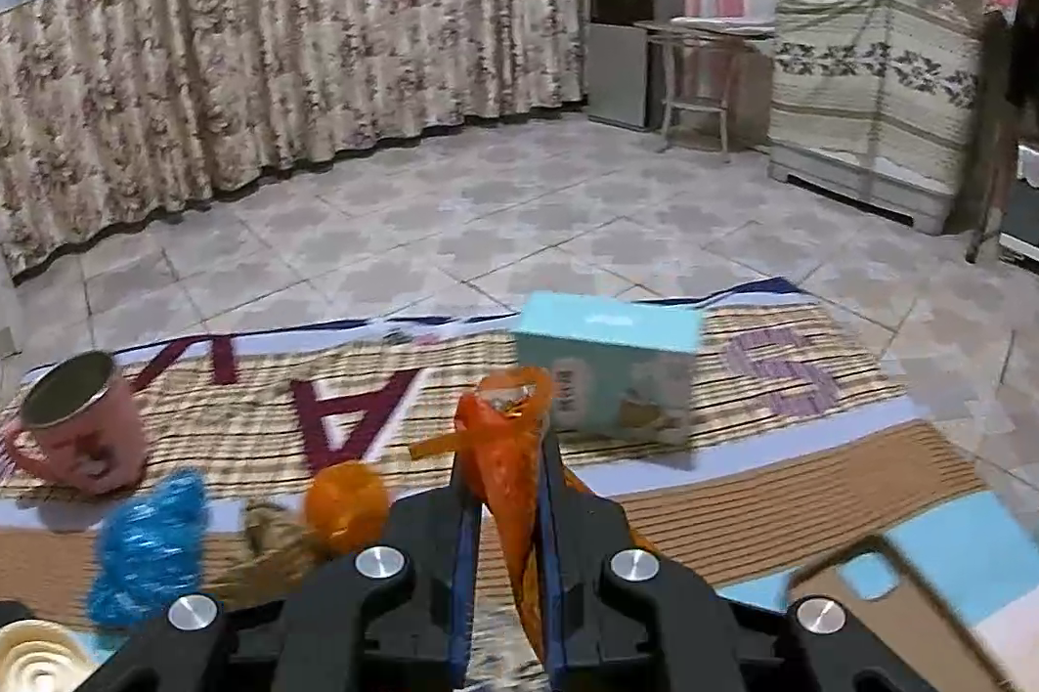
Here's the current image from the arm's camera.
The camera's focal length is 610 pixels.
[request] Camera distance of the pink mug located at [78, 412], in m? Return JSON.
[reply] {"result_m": 0.272}
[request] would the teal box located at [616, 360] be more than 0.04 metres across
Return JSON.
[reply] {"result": true}
